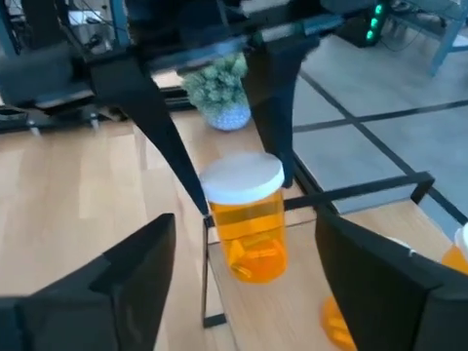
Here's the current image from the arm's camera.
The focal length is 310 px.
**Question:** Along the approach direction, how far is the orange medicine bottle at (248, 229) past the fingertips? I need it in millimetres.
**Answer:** ~55 mm.

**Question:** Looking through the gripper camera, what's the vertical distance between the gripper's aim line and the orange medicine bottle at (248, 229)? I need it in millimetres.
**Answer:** Down by 33 mm.

